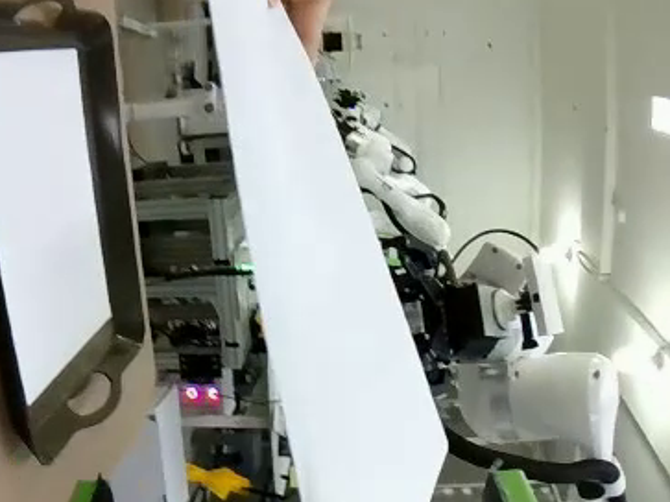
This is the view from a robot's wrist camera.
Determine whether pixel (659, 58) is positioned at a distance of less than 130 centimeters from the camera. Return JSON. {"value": false}
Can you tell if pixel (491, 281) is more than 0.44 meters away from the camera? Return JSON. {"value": true}
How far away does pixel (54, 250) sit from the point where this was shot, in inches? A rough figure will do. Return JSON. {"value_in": 23}
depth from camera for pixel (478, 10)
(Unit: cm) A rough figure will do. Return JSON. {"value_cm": 487}
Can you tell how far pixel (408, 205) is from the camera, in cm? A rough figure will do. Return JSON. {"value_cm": 236}
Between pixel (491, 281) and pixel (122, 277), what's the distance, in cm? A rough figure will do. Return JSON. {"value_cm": 40}
